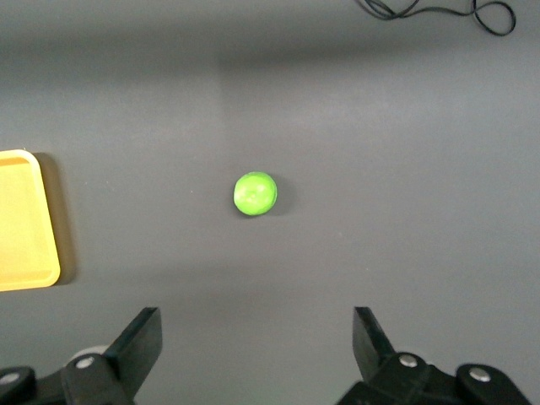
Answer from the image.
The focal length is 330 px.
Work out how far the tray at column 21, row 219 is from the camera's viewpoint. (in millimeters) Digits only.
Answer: 647
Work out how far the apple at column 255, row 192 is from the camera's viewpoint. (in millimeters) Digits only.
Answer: 545
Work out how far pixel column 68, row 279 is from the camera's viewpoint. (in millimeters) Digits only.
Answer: 663
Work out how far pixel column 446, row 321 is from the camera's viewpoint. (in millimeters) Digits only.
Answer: 635
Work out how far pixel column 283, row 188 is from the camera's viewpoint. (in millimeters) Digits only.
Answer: 614
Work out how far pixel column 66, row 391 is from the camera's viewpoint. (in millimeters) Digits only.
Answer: 94
